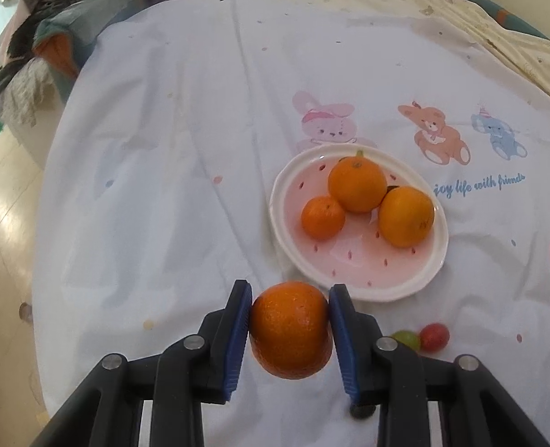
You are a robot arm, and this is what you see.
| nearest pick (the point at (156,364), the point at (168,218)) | the point at (156,364) |
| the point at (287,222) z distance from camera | 28.0 centimetres |
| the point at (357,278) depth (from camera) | 26.0 centimetres |
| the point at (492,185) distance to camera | 31.7 centimetres |
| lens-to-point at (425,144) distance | 35.1 centimetres |
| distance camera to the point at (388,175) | 32.7 centimetres |
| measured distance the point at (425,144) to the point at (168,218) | 35.3 centimetres |
